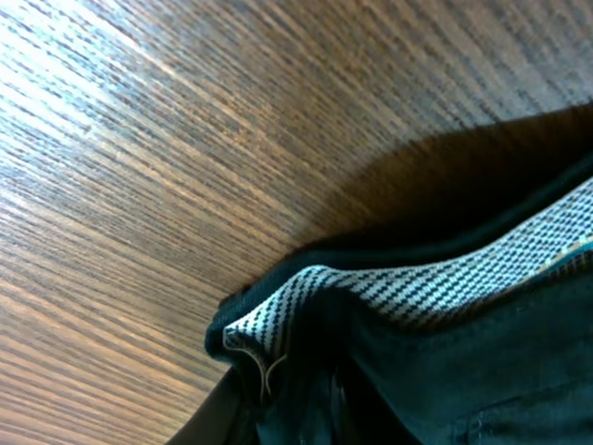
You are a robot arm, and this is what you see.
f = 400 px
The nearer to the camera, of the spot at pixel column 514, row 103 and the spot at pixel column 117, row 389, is the spot at pixel column 514, row 103.
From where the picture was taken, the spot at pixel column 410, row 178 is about 0.066 meters away.
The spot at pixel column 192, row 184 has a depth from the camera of 0.068 meters.
